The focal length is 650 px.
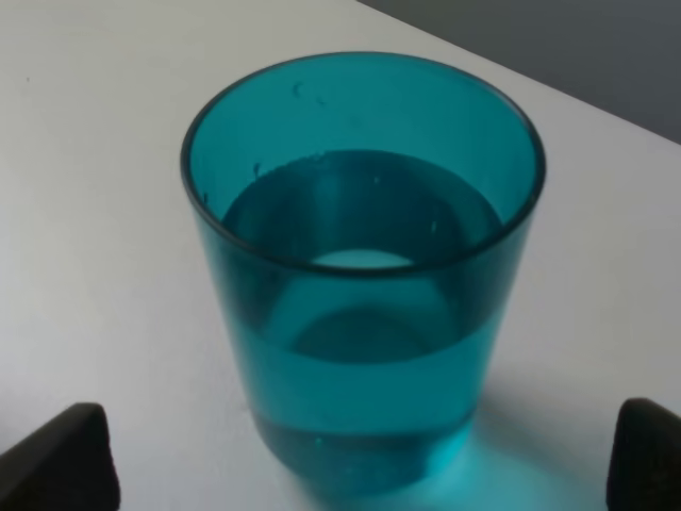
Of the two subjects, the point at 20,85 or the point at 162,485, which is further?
the point at 20,85

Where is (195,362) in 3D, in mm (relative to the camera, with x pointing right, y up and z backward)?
(-50, -36, -222)

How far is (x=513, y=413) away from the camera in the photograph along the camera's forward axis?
210 mm

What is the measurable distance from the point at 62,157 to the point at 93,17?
117mm

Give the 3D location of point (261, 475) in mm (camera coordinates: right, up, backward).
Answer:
(-25, -66, -197)

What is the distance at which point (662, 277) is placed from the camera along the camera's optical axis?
9.82 inches

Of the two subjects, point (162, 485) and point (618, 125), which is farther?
point (618, 125)

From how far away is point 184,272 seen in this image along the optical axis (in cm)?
24.7

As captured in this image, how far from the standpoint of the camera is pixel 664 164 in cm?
28.5

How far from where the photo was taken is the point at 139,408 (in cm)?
21.1

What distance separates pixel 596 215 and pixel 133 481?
0.200 m

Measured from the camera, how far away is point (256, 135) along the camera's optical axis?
6.14 inches

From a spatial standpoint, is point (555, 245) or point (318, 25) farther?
point (318, 25)

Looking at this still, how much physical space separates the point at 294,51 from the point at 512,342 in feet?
0.645

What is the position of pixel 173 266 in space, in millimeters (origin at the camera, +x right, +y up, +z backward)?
(-65, -4, -249)

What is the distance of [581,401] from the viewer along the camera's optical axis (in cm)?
21.3

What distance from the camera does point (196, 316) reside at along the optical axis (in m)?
0.234

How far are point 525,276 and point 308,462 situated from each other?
11.4 cm

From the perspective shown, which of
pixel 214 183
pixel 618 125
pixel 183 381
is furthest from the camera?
pixel 618 125

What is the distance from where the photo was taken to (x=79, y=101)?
316mm

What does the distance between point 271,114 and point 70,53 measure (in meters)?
0.236

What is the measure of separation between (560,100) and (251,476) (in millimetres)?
226

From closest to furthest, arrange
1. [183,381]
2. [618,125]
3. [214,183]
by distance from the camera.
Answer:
[214,183]
[183,381]
[618,125]
